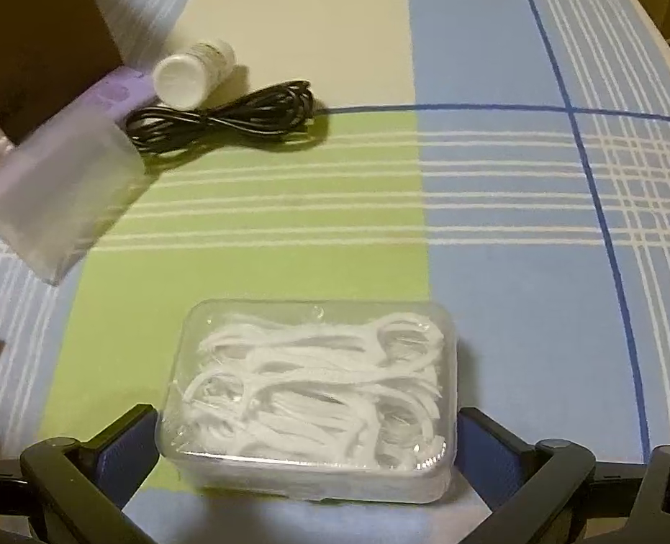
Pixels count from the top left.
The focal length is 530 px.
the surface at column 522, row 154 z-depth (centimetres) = 22.4
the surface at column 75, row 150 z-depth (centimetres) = 22.4
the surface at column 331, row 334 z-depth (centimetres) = 14.2
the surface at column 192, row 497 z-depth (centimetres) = 16.4
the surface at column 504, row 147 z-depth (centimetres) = 22.7
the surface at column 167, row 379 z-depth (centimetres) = 18.9
